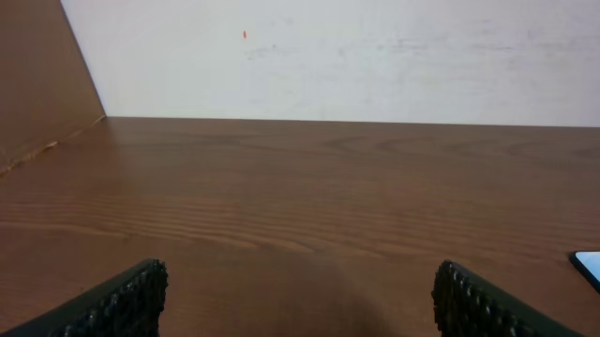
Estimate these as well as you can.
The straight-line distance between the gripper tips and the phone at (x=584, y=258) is 34.1 cm.
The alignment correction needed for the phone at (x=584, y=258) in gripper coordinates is 27.3 cm to the right and 13.4 cm down.
